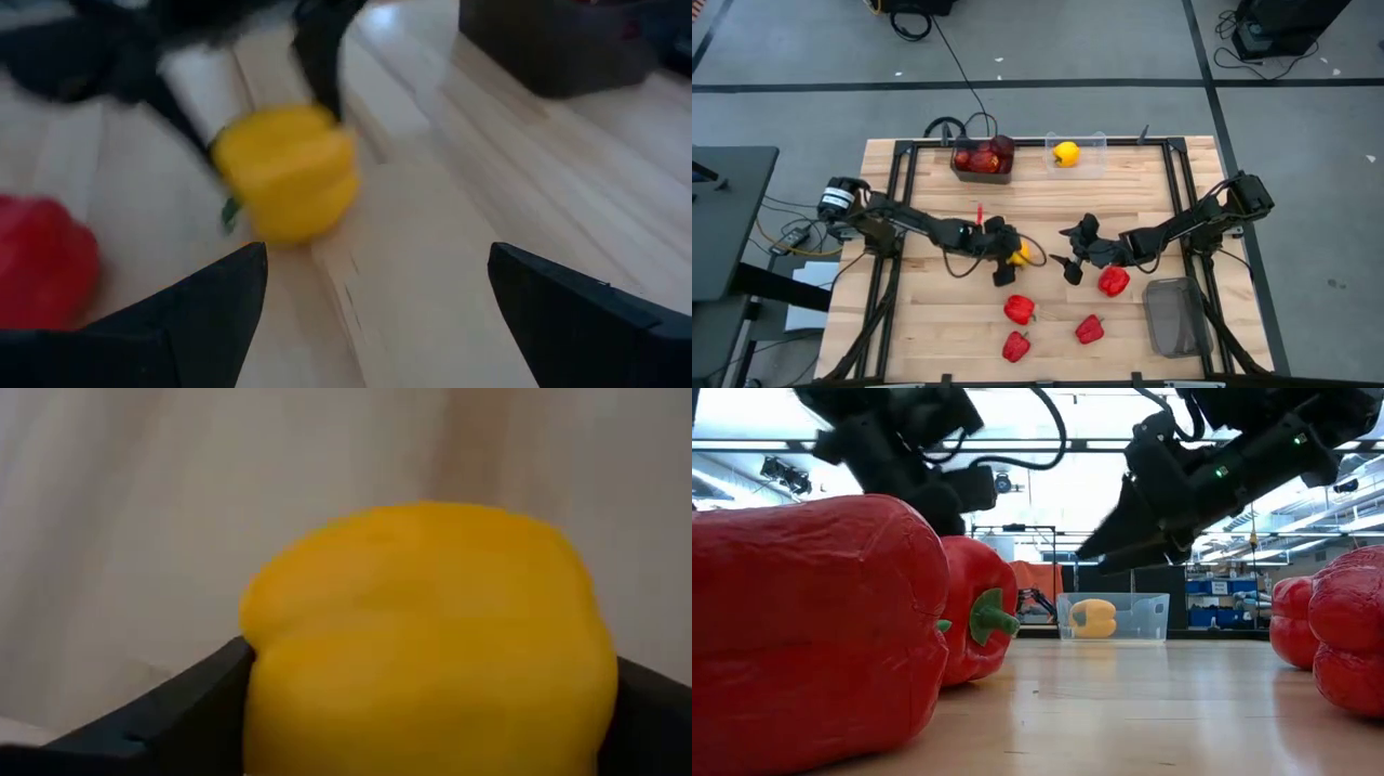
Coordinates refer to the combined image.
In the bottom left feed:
How far off are the gripper fingertips from the yellow bell pepper seen at (429, 662), in inches? Round it. Just the number.
1
